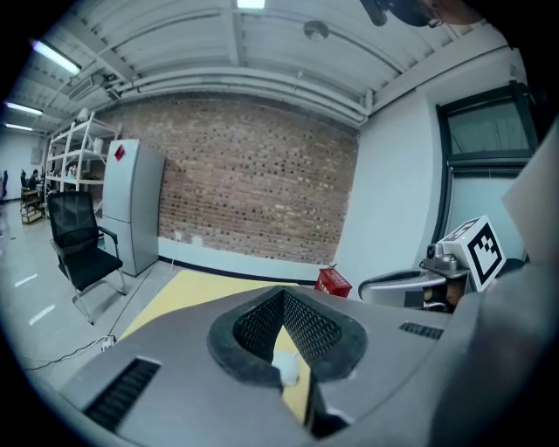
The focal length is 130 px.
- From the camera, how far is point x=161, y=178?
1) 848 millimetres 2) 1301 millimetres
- 2)
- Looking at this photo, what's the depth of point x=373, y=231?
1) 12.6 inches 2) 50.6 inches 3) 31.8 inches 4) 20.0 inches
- 2)
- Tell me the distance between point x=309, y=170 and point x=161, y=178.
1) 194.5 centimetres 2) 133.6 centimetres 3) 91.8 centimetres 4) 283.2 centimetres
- 1)
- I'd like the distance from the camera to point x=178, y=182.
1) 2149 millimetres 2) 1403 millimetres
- 2)
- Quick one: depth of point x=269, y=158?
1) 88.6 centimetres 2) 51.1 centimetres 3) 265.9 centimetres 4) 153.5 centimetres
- 4)
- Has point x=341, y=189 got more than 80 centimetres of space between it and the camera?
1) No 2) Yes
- 2)
